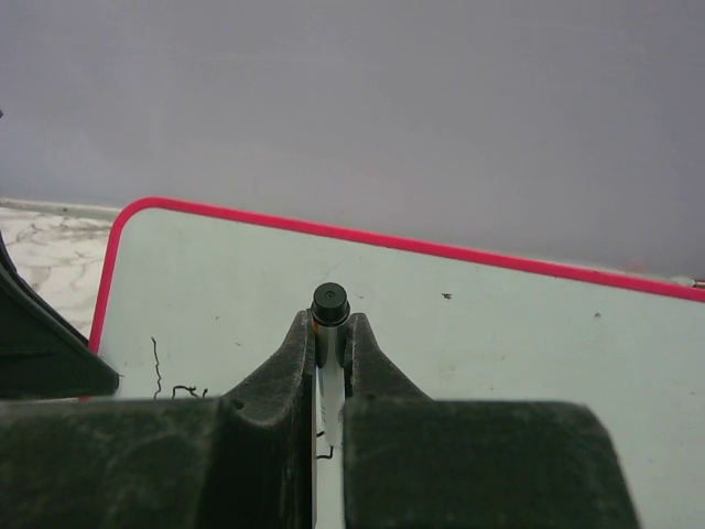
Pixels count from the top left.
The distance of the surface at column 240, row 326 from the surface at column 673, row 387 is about 8.2 in.
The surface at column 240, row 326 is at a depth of 8.8 in.
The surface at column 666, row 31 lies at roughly 17.5 in from the camera.
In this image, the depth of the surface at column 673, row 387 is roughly 7.7 in.
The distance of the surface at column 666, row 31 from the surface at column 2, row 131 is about 34.2 in.
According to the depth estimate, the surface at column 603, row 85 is 19.1 in from the camera.
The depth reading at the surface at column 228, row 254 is 9.0 in.
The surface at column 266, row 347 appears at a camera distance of 8.7 in.
